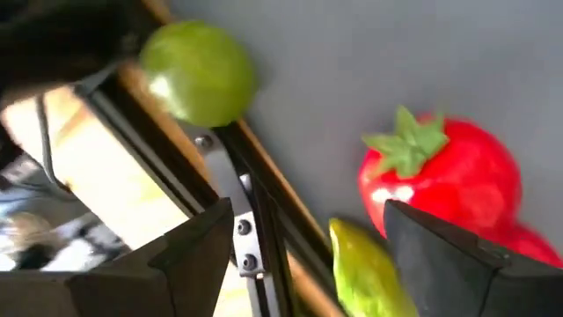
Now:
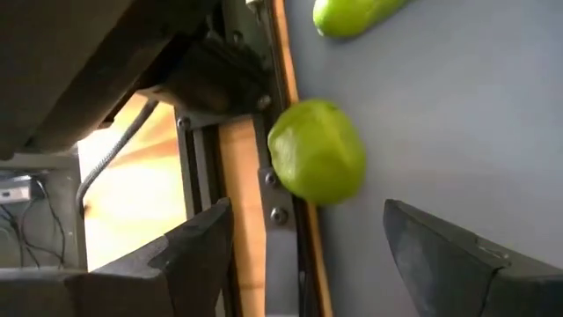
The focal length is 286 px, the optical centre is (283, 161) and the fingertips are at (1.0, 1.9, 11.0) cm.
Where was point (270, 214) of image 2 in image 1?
[196, 142]
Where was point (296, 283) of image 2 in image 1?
[241, 189]
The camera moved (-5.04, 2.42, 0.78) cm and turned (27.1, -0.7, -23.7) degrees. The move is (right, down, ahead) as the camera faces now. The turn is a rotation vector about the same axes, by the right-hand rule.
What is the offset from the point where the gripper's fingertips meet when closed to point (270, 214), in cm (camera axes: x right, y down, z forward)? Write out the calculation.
Match in image 1: (196, 142)
Lens distortion: small
Without the rotation = (196, 142) rotated by (-27.1, 0.7, 23.7) degrees = (182, 243)
Parallax in x = 182 − 270 = -88 px
Pixels from centre = 182 − 283 = -101 px
Depth = (focal length × move right − pixels from centre × move ahead) / parallax = (286 × (-5.04) − (-101) × 0.78) / (-88) = (-1441.44 − (-78.78)) / (-88) = -1362.66 / (-88) = 15.5 cm
Right of the camera = (x − centre x) × depth / focal length = (270 − 283) × 15.5 / 286 = -0.7 cm
Down from the camera = (y − centre y) × depth / focal length = (214 − 161) × 15.5 / 286 = 2.9 cm
From the fingertips = (right, down, depth) − fingertips = (-0.7, 2.9, 15.5) − (1.0, 1.9, 11.0) = (-1.7, 1.0, 4.5) cm
Between the fingers? no
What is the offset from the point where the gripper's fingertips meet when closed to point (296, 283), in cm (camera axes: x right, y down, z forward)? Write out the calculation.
Match in image 1: (241, 189)
Lens distortion: small
Without the rotation = (241, 189) rotated by (-27.1, 0.7, 23.7) degrees = (198, 316)
Parallax in x = 198 − 296 = -98 px
Pixels from centre = 198 − 283 = -85 px
Depth = (focal length × move right − pixels from centre × move ahead) / parallax = (286 × (-5.04) − (-85) × 0.78) / (-98) = (-1441.44 − (-66.3)) / (-98) = -1375.14 / (-98) = 14.0 cm
Right of the camera = (x − centre x) × depth / focal length = (296 − 283) × 14.0 / 286 = 0.6 cm
Down from the camera = (y − centre y) × depth / focal length = (283 − 161) × 14.0 / 286 = 6.0 cm
From the fingertips = (right, down, depth) − fingertips = (0.6, 6.0, 14.0) − (1.0, 1.9, 11.0) = (-0.4, 4.1, 3.0) cm
Between the fingers? no
